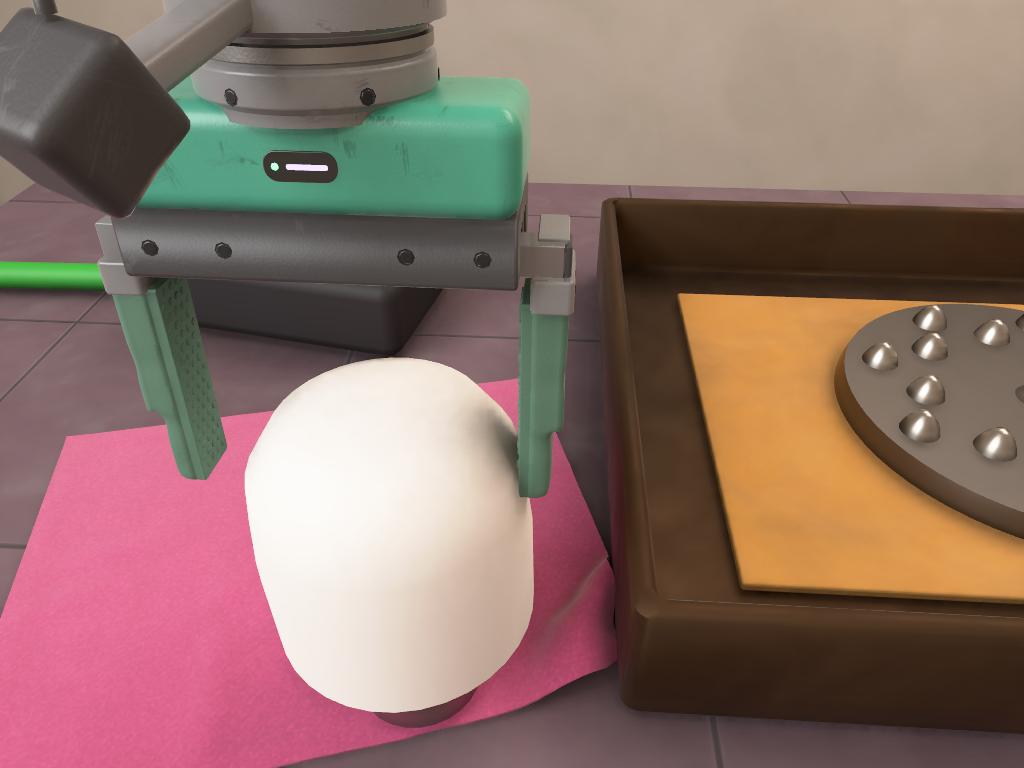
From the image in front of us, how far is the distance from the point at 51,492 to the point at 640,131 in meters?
1.84

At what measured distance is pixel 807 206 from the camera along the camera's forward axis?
1.957 ft

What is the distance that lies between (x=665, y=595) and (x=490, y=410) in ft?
0.52

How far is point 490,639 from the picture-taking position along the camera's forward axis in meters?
0.27

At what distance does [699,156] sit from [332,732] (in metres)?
1.97

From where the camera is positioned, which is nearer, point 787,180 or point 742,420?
point 742,420

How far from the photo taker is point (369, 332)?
0.53 meters

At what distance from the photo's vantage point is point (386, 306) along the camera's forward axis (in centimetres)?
51.7

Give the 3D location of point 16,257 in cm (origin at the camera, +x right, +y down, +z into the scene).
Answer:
(-43.7, -11.1, 67.3)

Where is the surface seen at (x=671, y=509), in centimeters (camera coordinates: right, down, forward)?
(8.6, 6.8, 41.3)

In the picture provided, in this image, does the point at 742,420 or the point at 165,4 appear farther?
the point at 742,420

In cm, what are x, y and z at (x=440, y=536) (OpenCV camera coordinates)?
(-2.2, 4.7, 23.6)

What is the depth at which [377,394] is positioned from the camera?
0.26 meters

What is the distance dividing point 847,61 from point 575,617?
1.95 metres

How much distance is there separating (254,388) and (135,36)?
39.2cm

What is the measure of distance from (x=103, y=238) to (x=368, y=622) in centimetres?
14.2

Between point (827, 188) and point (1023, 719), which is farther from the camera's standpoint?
point (827, 188)

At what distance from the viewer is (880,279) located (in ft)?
2.03

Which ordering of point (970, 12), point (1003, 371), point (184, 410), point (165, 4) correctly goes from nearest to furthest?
point (165, 4) → point (184, 410) → point (1003, 371) → point (970, 12)

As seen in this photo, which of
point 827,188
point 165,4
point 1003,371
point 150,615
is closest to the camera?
point 165,4

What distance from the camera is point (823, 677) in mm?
306

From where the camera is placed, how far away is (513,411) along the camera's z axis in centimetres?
49.9

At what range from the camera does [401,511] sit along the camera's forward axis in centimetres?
23.2
